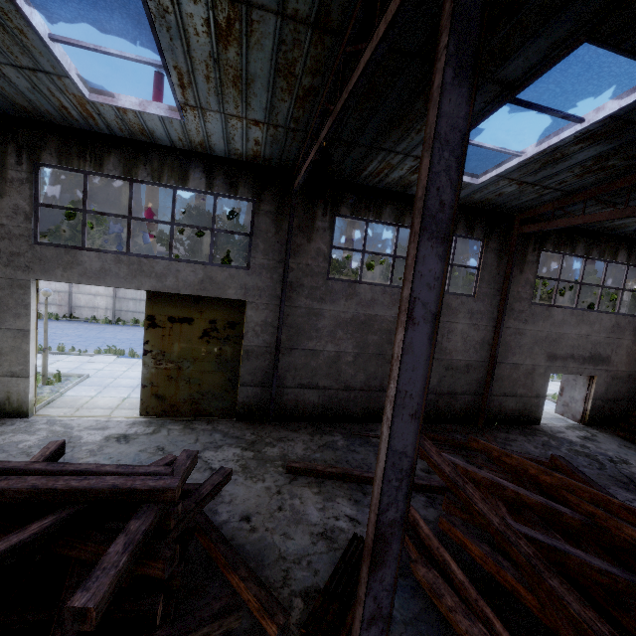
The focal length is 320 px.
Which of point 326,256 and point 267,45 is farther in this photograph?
point 326,256

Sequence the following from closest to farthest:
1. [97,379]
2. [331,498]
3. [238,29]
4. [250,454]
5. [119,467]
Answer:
1. [119,467]
2. [238,29]
3. [331,498]
4. [250,454]
5. [97,379]

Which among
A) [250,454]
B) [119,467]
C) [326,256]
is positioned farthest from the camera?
[326,256]

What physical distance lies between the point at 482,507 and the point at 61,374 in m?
14.5

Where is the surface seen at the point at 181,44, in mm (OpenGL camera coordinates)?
(-2251, 4510, -5238)

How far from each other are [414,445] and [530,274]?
1224 cm

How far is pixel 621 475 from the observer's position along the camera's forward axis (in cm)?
962

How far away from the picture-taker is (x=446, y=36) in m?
1.91

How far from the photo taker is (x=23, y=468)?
416 cm

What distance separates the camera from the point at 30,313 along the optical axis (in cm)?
853

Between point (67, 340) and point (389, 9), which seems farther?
point (67, 340)

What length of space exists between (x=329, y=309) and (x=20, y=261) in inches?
334

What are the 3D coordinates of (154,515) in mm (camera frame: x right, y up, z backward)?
(-1975, -2383, -3842)

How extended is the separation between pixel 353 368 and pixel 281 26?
28.6 feet

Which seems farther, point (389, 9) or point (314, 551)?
point (314, 551)

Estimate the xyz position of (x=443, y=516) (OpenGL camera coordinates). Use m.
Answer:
(2.37, -3.73, -5.98)

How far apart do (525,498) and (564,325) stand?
367 inches

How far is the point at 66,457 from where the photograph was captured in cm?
738

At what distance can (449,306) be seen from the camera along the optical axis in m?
11.3

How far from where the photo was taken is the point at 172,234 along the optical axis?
9086mm

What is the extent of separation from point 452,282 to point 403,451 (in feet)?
110

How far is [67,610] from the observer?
8.95ft

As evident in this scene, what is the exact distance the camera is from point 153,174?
8727mm
